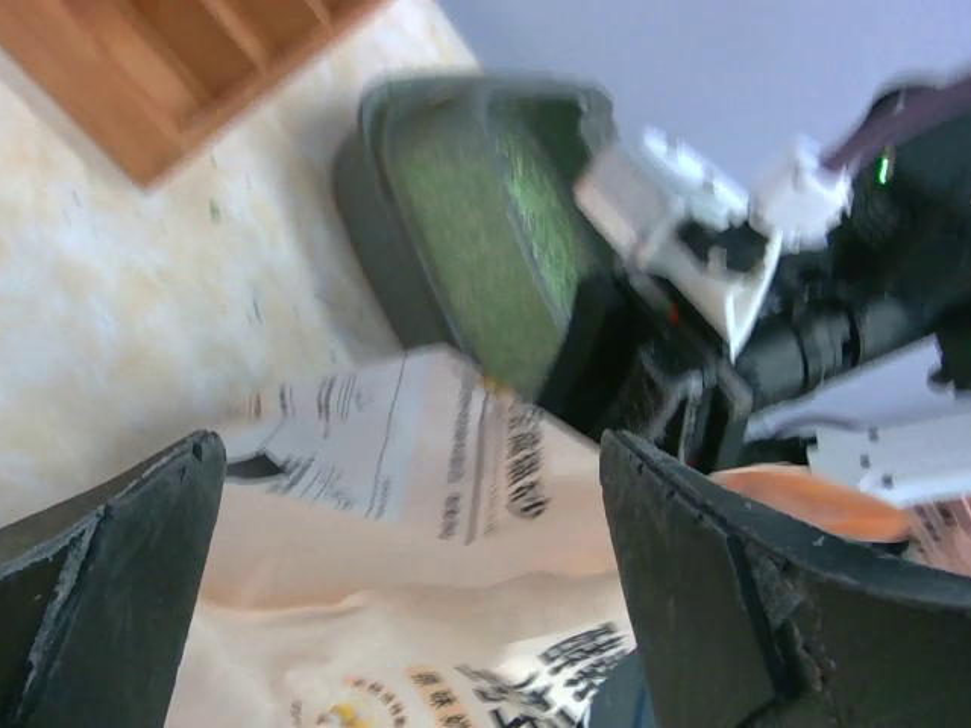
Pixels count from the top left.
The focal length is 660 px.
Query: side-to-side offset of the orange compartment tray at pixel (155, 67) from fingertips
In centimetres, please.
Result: left: 15.0 cm
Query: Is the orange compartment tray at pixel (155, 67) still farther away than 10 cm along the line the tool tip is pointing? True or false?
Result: true
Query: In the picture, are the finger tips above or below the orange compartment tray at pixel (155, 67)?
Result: below
